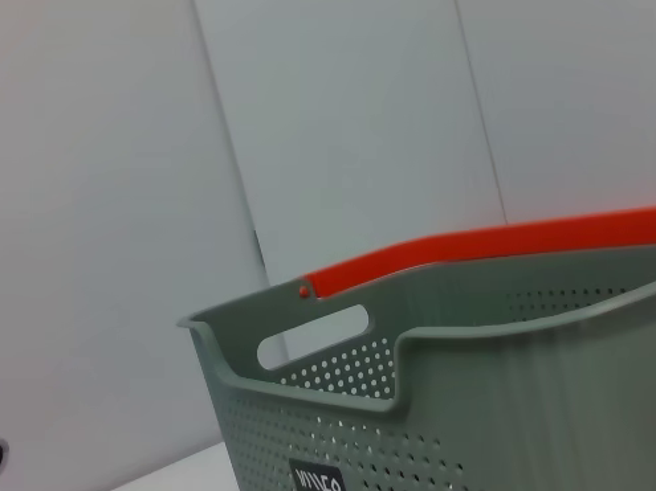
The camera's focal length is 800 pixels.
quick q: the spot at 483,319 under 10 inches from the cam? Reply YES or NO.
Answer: NO
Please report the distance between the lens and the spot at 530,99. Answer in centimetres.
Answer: 60.6 centimetres
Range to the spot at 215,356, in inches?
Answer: 20.7 inches
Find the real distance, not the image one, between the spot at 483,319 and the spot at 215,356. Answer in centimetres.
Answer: 24.9 centimetres
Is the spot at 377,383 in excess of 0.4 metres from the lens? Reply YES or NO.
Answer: YES
